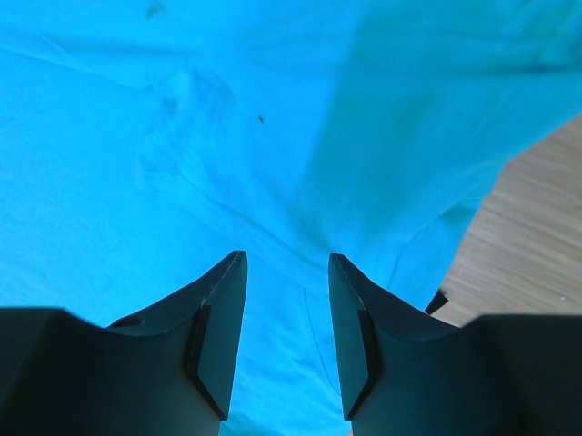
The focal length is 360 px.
depth from camera for the spot at [332, 104]
[cm] Answer: about 19.2 cm
depth from camera for the spot at [205, 283]
[cm] Answer: about 10.4 cm
depth from camera for the spot at [143, 318]
[cm] Answer: about 7.6 cm
depth from camera for the spot at [141, 381]
[cm] Answer: about 5.5 cm
depth from camera for the spot at [248, 34]
[cm] Answer: about 19.1 cm
